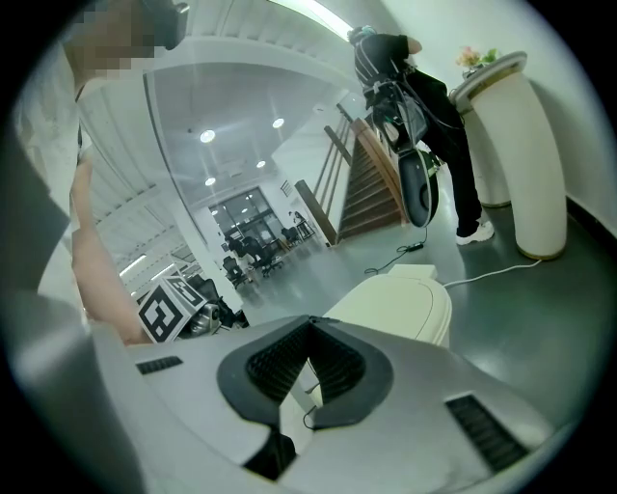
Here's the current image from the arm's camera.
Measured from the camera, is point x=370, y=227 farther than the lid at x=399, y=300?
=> yes
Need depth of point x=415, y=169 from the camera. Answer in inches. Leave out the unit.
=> 27.7
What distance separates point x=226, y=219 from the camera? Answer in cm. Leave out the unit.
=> 601.4
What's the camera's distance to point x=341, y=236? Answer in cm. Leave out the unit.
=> 263.0
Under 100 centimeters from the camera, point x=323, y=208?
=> no
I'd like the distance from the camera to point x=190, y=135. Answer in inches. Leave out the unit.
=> 123.1
